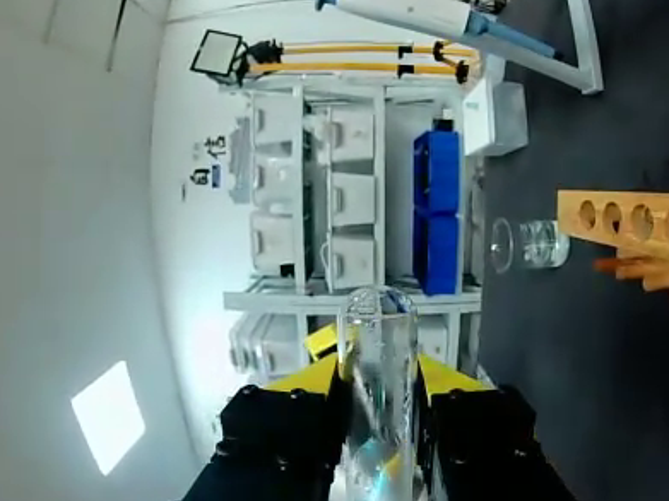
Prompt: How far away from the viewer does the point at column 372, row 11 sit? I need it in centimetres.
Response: 22.8 cm

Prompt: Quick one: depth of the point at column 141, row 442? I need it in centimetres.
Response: 217.4 cm

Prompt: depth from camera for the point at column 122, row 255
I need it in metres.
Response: 2.198 m

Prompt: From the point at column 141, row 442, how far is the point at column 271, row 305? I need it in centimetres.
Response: 164.8 cm

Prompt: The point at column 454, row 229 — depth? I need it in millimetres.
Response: 1757 mm

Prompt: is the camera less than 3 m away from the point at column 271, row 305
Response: yes

